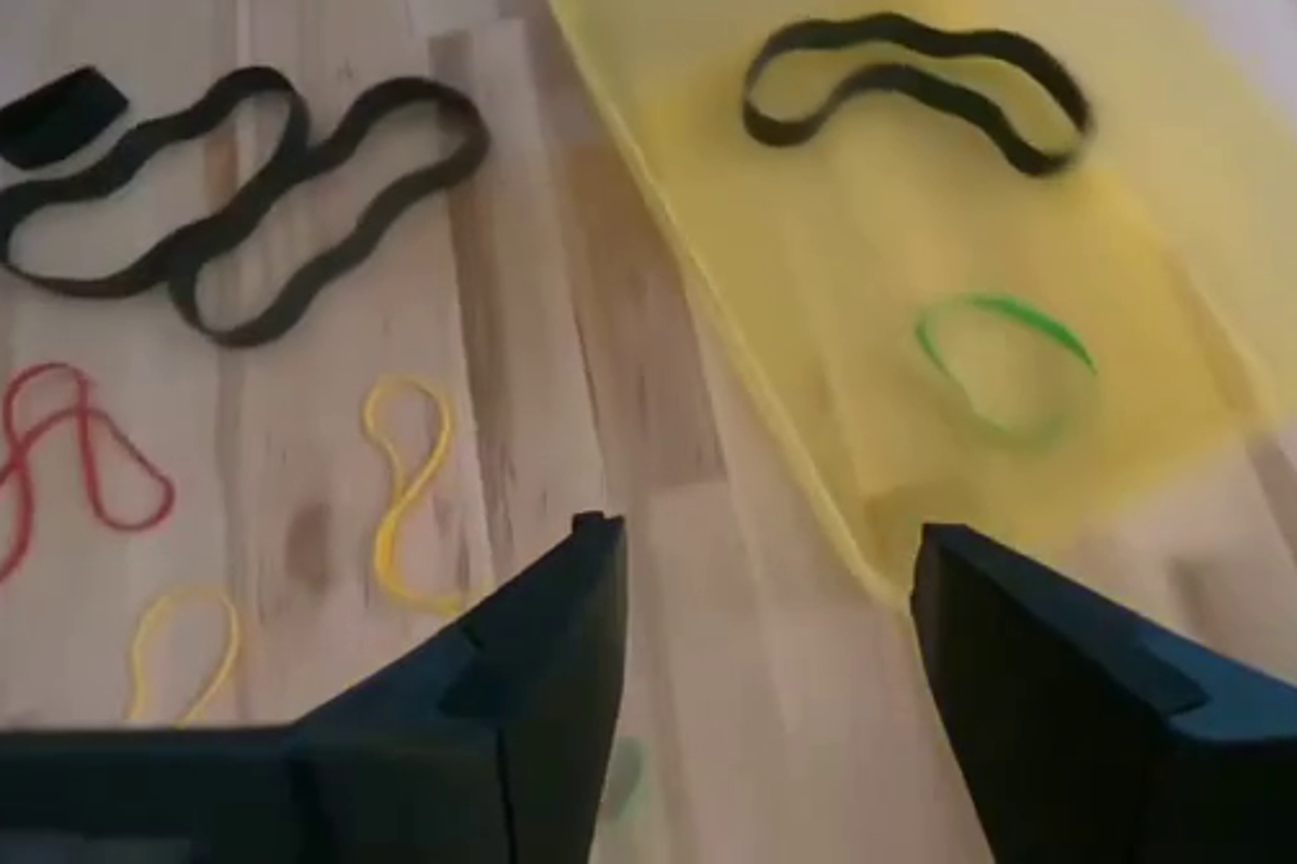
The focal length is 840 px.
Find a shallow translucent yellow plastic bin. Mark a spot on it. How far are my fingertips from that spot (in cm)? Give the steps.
Where the fingertips would meet: pixel (783, 544), depth ≈ 10.9 cm
Shallow translucent yellow plastic bin: pixel (1238, 297), depth ≈ 30.3 cm
Ahead = object depth - fingertip depth = 30.3 - 10.9 = 19.4 cm
Right of the fingertips ≈ 18.5 cm
Down from the fingertips ≈ -5.6 cm
Total distance = √(ahead² + right² + down²) = √(19.4² + 18.5² + (-5.6)²) = 27.4 cm
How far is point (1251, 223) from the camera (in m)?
0.311
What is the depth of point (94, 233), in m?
0.348
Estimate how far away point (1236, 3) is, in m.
0.351
